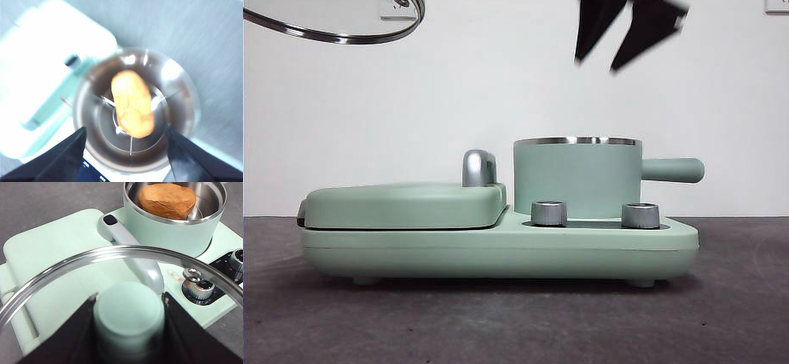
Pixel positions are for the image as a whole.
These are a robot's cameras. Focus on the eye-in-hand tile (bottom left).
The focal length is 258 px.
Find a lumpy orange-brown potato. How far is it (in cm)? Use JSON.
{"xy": [166, 200], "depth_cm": 38.8}
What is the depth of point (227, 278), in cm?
16.5
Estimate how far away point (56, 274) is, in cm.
17.0
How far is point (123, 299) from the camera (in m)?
0.108
